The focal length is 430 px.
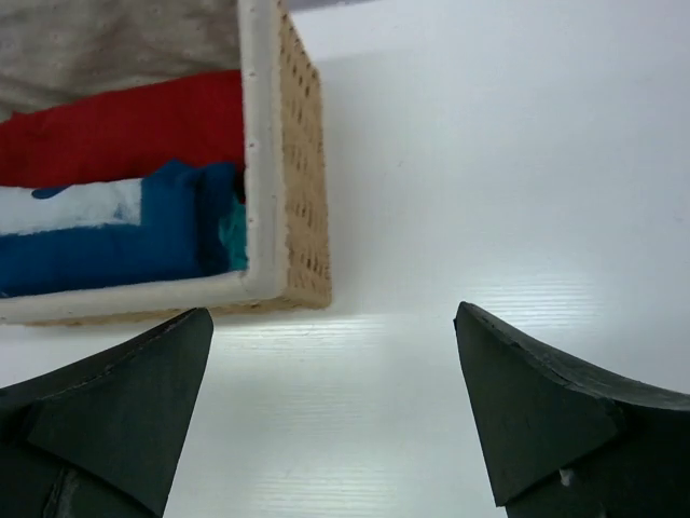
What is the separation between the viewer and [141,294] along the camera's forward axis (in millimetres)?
257

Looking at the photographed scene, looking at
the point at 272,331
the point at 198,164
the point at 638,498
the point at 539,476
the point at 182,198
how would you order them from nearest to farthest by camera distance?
the point at 638,498 < the point at 539,476 < the point at 182,198 < the point at 198,164 < the point at 272,331

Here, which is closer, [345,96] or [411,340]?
[411,340]

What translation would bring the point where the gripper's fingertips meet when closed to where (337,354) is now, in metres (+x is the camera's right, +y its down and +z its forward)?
(-0.003, 0.068, 0.255)

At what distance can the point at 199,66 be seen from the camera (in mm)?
398

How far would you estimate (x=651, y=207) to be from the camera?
1.245 ft

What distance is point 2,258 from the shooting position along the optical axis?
12.33 inches

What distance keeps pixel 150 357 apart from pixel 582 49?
1.577ft

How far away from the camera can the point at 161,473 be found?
0.11m

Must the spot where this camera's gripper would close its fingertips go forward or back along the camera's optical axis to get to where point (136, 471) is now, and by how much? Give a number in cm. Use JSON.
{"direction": "back", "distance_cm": 5.2}

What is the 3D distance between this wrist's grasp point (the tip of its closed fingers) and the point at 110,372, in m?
0.07

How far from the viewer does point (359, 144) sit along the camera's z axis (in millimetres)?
438

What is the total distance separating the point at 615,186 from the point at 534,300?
0.13 metres

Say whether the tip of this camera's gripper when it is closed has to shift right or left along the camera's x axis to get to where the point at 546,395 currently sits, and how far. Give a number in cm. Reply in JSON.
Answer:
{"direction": "right", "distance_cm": 4.4}

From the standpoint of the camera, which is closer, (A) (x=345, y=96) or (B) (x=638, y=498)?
(B) (x=638, y=498)

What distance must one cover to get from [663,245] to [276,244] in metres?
0.34

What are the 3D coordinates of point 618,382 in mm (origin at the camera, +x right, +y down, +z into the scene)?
(53, 23, 82)

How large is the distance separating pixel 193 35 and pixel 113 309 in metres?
0.25

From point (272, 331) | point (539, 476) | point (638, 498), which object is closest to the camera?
point (638, 498)

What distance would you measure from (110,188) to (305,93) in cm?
17.8

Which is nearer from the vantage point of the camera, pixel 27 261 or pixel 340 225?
pixel 27 261

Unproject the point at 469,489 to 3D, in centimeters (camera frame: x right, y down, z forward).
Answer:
(10.5, 19.5, 36.3)

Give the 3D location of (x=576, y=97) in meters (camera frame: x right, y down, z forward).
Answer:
(0.222, -0.159, 0.409)

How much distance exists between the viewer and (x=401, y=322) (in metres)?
0.40

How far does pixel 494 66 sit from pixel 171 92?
312 millimetres

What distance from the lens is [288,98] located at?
31.1cm

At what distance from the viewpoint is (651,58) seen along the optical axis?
0.40 meters
